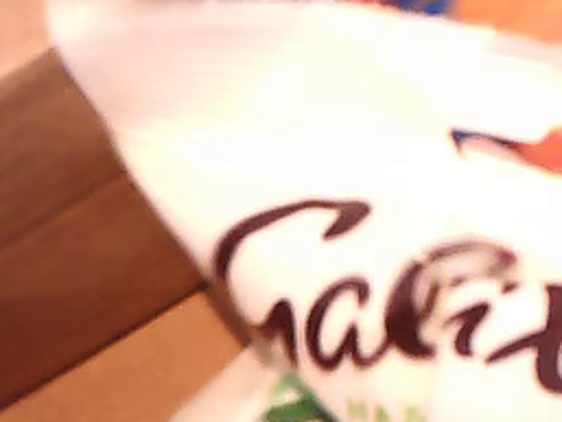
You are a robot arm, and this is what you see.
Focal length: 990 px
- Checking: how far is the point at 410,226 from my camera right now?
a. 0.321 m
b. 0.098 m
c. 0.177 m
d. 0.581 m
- b
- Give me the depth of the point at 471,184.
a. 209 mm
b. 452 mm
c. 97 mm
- c
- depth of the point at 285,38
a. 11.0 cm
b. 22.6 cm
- a
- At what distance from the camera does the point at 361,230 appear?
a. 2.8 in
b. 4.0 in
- b
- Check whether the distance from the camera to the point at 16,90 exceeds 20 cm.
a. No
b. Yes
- a
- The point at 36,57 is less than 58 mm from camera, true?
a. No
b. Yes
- a
